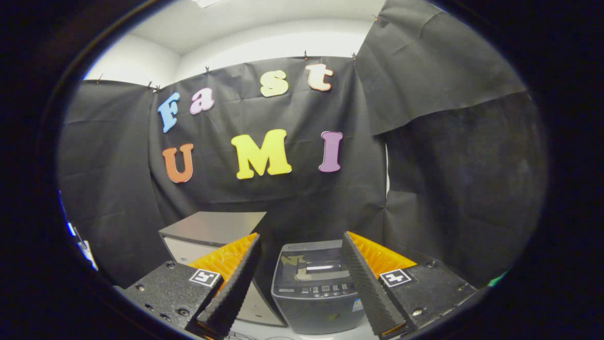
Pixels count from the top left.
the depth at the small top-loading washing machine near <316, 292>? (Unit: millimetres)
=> 391 mm.
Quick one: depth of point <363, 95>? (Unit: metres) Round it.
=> 1.00 m.
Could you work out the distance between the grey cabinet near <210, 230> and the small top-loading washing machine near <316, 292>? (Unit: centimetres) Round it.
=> 43 cm.
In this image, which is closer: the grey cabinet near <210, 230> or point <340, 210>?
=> The grey cabinet near <210, 230>.
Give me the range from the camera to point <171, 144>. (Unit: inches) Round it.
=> 37 in.
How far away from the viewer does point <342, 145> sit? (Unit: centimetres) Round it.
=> 104 cm.
